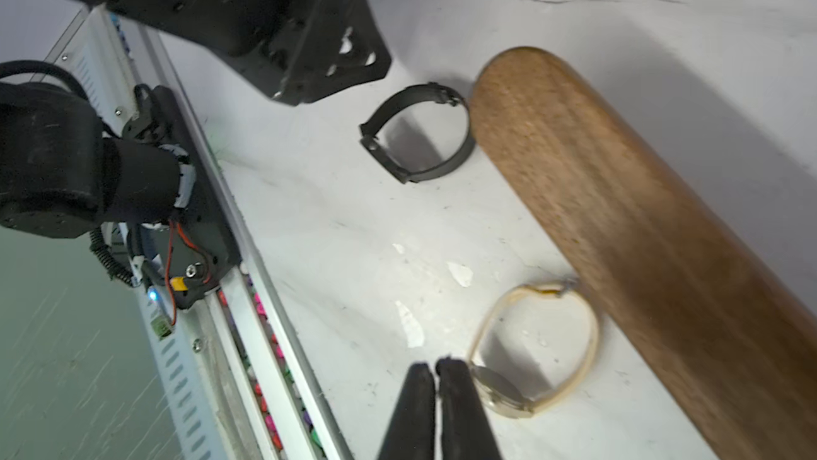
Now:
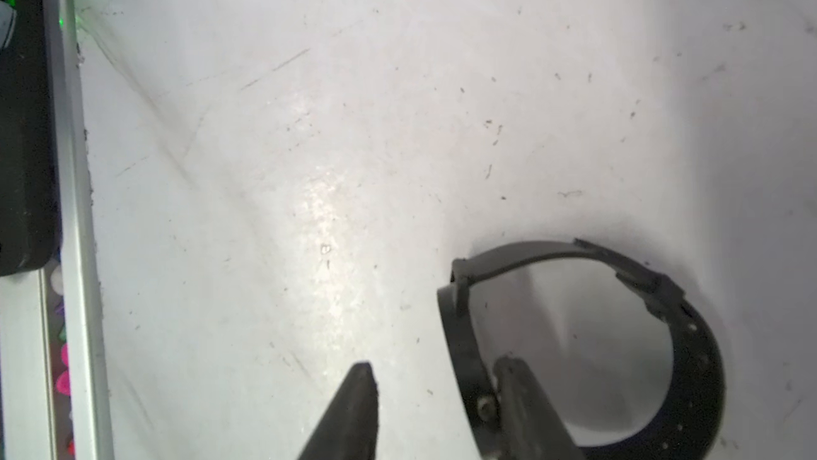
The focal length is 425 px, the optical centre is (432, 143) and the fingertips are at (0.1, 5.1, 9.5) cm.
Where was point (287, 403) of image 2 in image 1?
[354, 247]
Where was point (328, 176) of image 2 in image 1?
[323, 149]
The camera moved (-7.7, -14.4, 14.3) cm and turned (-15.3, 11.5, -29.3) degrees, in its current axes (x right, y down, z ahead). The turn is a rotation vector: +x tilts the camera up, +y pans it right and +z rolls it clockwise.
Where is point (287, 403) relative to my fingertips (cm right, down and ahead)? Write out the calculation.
In image 1: (354, 247)
Lens distortion: small
Corrected for the turn = (354, 247) rotated by (15.3, -11.5, 29.3) degrees = (251, 63)
Parallax in y = 63 - 403 = -340 px
Pixels from centre = 63 - 143 = -80 px
Depth = (focal length * move down - pixels from centre * move ahead) / parallax = (425 * (-14.4) - (-80) * 14.3) / (-340) = (-6120 - (-1144)) / (-340) = -4976 / (-340) = 14.6 cm
Right of the camera ≈ -5.0 cm
Down from the camera ≈ 8.3 cm
From the fingertips = (right, down, depth) - fingertips = (-5.0, 8.3, 14.6) - (0.1, 5.1, 9.5) = (-5.1, 3.2, 5.1) cm
If I closed now, would that point be between the fingertips? no
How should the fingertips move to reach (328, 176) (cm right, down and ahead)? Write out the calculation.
In image 1: (323, 149)
Lens distortion: small
Corrected for the turn = (323, 149) rotated by (15.3, -11.5, 29.3) degrees = (264, -52)
Parallax in y = -52 - 176 = -228 px
Pixels from centre = -52 - 143 = -195 px
Depth = (focal length * move down - pixels from centre * move ahead) / parallax = (425 * (-14.4) - (-195) * 14.3) / (-228) = (-6120 - (-2788.5)) / (-228) = -3331.5 / (-228) = 14.6 cm
Right of the camera = (x - centre x) * depth / focal length = (328 - 432) * 14.6 / 425 = -3.6 cm
Down from the camera = (y - centre y) * depth / focal length = (176 - 143) * 14.6 / 425 = 1.1 cm
From the fingertips = (right, down, depth) - fingertips = (-3.6, 1.1, 14.6) - (0.1, 5.1, 9.5) = (-3.7, -4.0, 5.1) cm
If I closed now, would that point be between the fingertips? no
